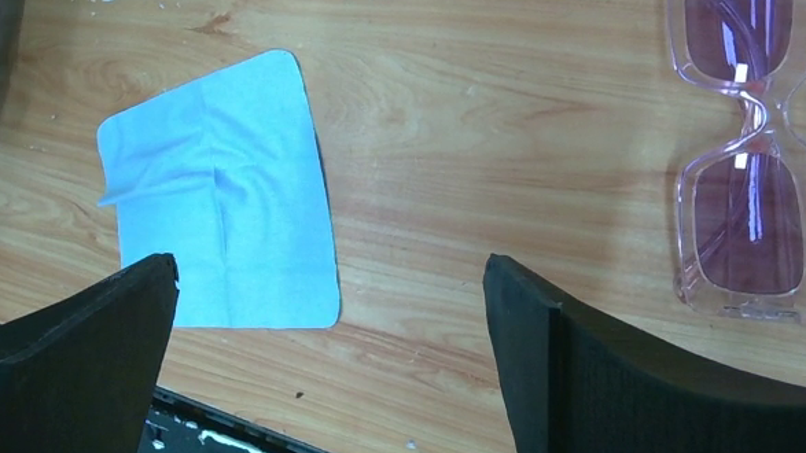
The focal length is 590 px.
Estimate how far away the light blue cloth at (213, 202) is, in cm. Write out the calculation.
Physical size ≈ 13.1 cm
Edges: (193, 82), (234, 327)
Size in pixels = sqrt((234 - 193)^2 + (327 - 82)^2) = 248 px
Depth = focal length * physical size / size in pixels = 590 * 13.1 / 248 = 31.2 cm
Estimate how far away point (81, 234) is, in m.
0.348
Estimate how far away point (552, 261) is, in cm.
25.2
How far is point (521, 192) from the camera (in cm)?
25.5
